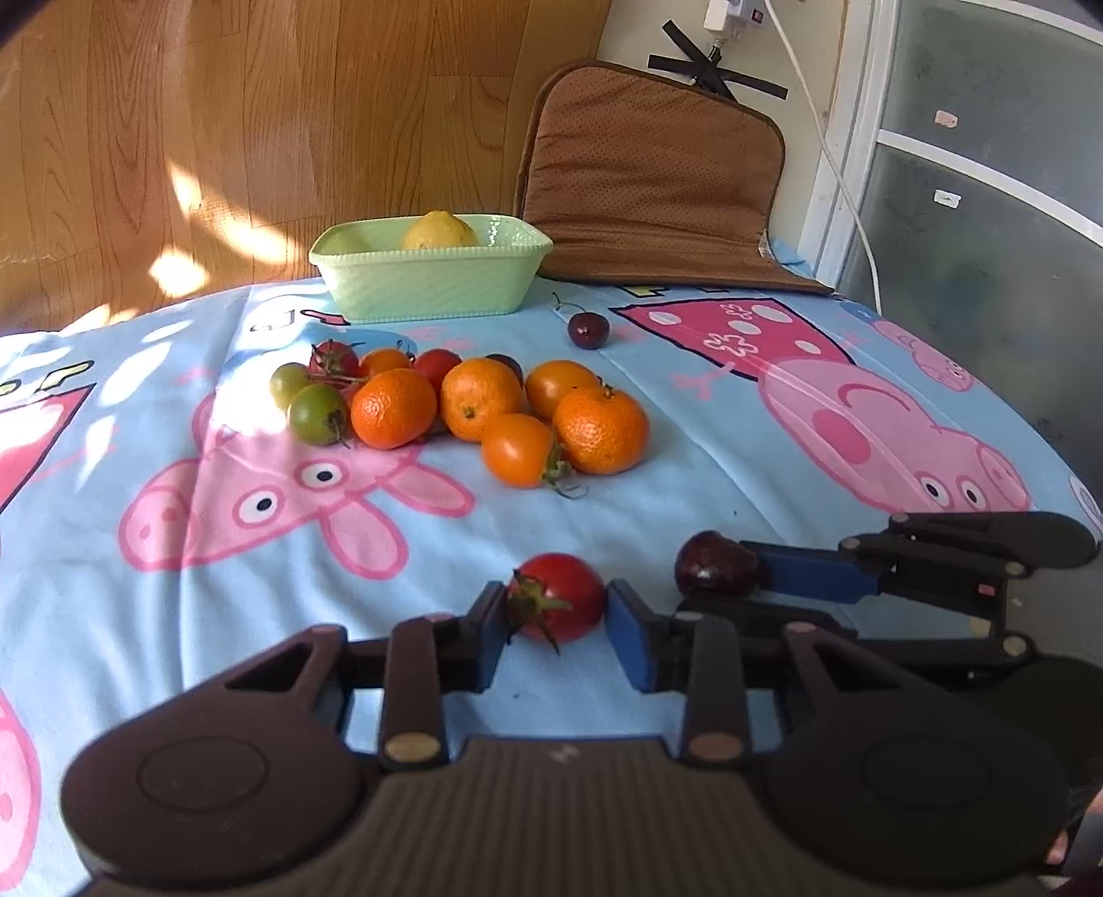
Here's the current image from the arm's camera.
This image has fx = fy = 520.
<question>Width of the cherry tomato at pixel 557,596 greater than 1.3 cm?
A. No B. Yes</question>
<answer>B. Yes</answer>
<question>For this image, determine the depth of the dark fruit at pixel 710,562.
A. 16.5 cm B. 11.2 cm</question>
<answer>A. 16.5 cm</answer>
